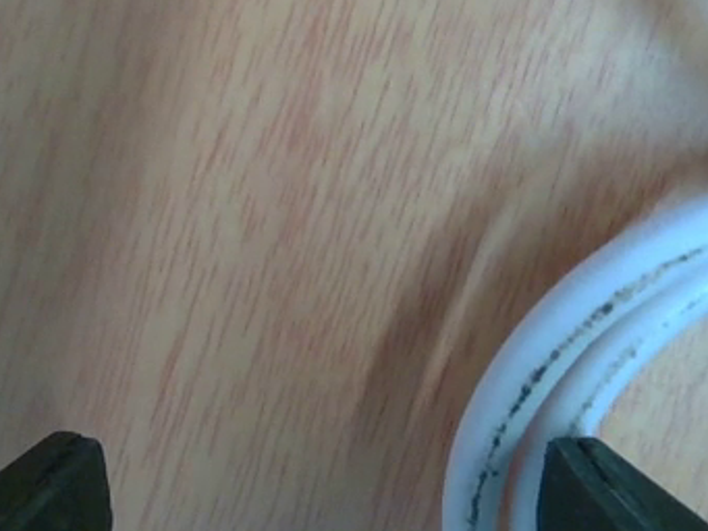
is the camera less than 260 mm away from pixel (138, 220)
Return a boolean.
true
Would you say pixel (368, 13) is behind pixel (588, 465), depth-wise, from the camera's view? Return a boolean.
true
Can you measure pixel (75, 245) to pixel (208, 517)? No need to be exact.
45 mm
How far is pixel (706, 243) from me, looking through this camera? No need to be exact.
85 mm
